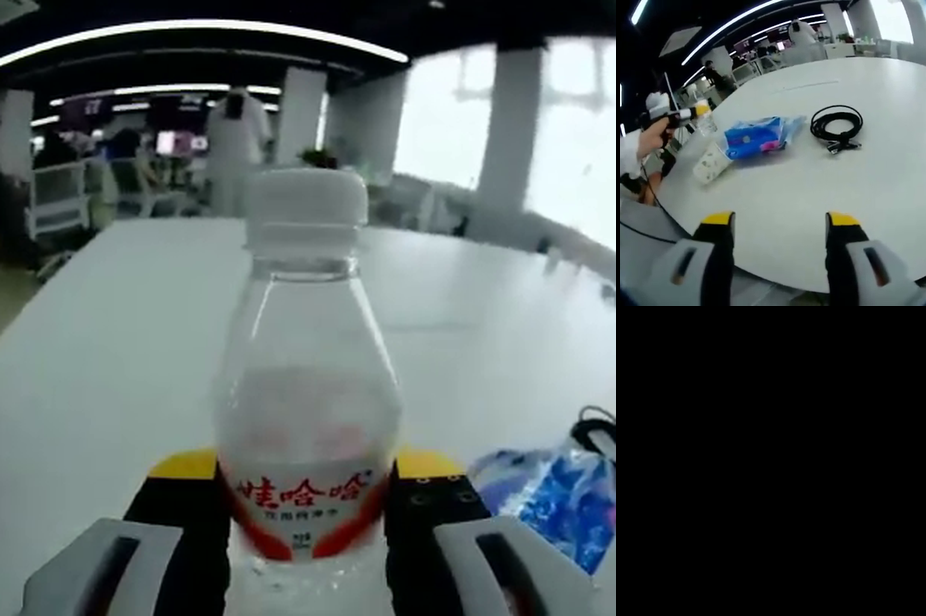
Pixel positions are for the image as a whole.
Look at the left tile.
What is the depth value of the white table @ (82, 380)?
It's roughly 26 cm from the lens.
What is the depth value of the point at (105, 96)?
It's roughly 214 cm from the lens.
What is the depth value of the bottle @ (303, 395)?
It's roughly 7 cm from the lens.
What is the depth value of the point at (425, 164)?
It's roughly 352 cm from the lens.
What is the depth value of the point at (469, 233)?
It's roughly 295 cm from the lens.
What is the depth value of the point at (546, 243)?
It's roughly 209 cm from the lens.
